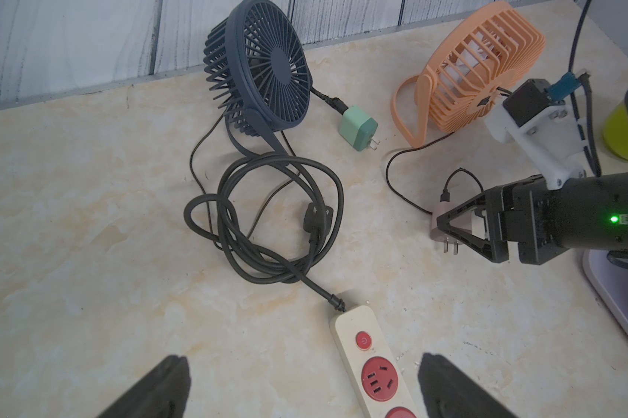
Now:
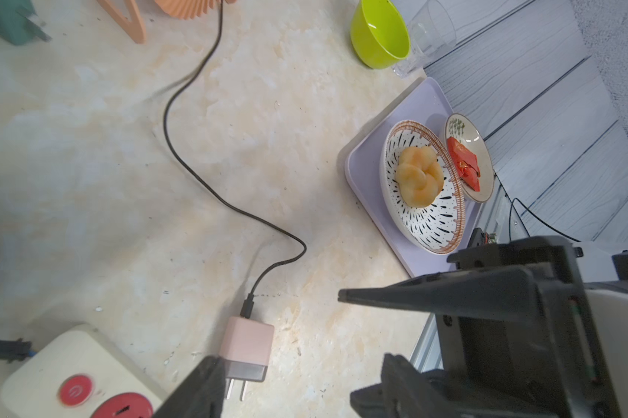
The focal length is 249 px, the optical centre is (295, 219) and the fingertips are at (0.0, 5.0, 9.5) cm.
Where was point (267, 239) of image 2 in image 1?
[486, 301]
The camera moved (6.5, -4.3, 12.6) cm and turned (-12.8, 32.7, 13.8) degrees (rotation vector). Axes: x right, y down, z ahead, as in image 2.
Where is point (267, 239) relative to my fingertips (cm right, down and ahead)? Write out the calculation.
Match in image 1: (486, 301)
Lens distortion: small
Corrected for the turn = (486, 301) rotated by (12.8, -32.7, -13.8) degrees = (318, 210)
Disparity in x = 318 - 267 = 51 px
Pixels from centre = 318 - 295 = 23 px
Depth = (focal length * move right - pixels from centre * move ahead) / disparity = (249 * 6.5 - 23 * 12.6) / 51 = (1618.5 - 289.8) / 51 = 1328.7 / 51 = 26.1 cm
Right of the camera = (x - centre x) * depth / focal length = (267 - 295) * 26.1 / 249 = -2.9 cm
Down from the camera = (y - centre y) * depth / focal length = (239 - 219) * 26.1 / 249 = 2.1 cm
From the fingertips = (right, down, depth) - fingertips = (-2.9, 2.1, 26.1) - (0.0, 5.0, 9.5) = (-2.9, -2.9, 16.6) cm
Would the fingertips close on that exact spot? no
